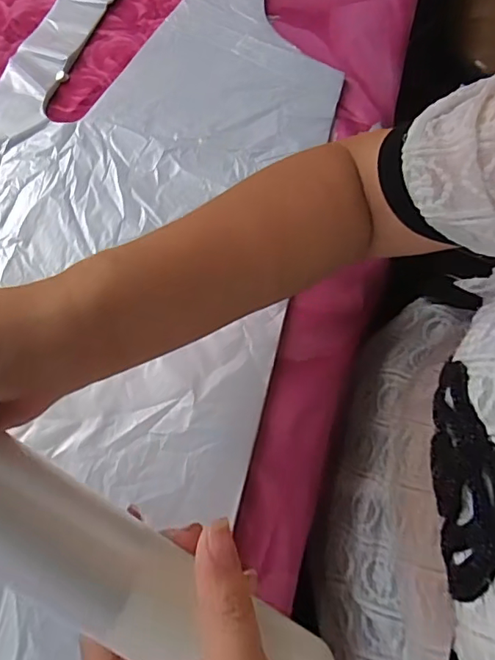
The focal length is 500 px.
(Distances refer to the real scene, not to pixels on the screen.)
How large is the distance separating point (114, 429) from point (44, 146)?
0.230m

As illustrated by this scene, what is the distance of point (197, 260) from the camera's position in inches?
9.34

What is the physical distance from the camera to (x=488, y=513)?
26.6cm

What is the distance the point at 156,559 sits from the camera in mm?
229

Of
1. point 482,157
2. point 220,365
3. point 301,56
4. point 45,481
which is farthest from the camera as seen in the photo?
point 301,56

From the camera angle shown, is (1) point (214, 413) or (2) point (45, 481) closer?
(2) point (45, 481)

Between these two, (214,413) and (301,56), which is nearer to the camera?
(214,413)

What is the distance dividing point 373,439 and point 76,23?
0.448m

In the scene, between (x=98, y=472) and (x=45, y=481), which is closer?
(x=45, y=481)

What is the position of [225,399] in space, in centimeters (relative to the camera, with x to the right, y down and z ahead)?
(-2.0, 3.8, 36.3)

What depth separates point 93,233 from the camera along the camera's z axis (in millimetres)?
371

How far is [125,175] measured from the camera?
15.24 inches

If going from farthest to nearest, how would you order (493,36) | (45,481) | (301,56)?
(493,36) > (301,56) > (45,481)

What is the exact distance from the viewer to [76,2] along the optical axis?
417 mm

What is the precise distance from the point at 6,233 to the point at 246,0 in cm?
35.0

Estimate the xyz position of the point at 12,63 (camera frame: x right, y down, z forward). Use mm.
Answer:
(-214, -239, 376)

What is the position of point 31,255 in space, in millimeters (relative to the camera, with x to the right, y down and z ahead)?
(-166, -56, 357)

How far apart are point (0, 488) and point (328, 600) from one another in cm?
30.5

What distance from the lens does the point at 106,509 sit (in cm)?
22.2

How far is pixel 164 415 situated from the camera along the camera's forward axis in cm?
35.4

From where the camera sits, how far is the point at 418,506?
36.1cm

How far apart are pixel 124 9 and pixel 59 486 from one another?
0.454 meters

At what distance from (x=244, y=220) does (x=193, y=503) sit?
0.615 ft
